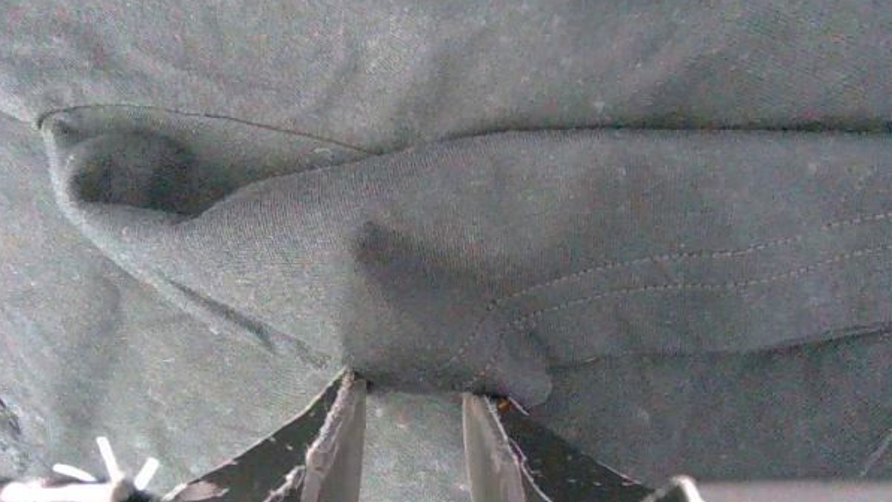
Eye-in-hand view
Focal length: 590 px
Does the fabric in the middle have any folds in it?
Yes, it's folded and bunched

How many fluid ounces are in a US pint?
There are 16 US fluid ounces in a US pint.

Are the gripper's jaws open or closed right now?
Open, with a gap between them

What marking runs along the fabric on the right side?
Two parallel lines of stitching

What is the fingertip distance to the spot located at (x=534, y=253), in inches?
1.8 inches

